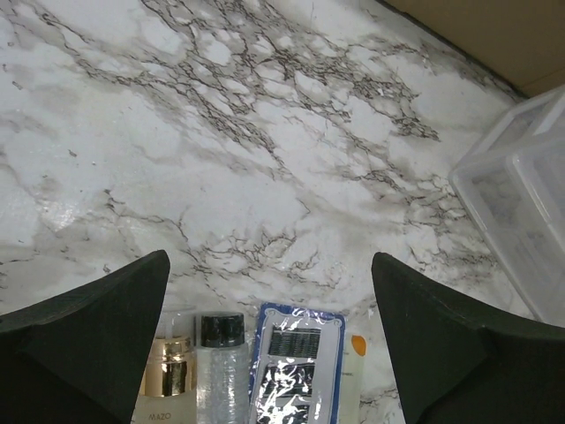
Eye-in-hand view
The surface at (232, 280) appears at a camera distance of 27 cm.
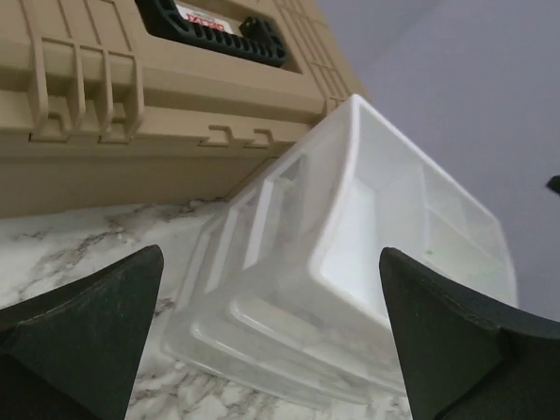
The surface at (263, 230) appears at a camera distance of 32 cm.
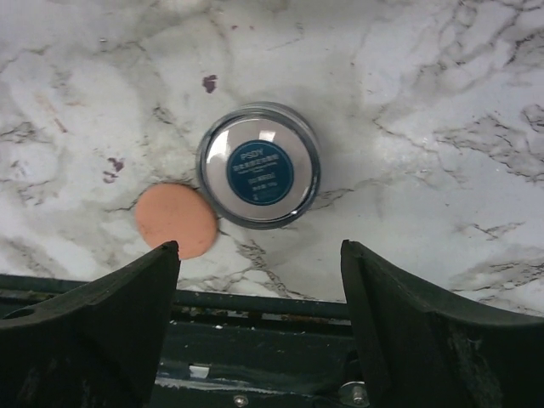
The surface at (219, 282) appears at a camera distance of 23 cm.
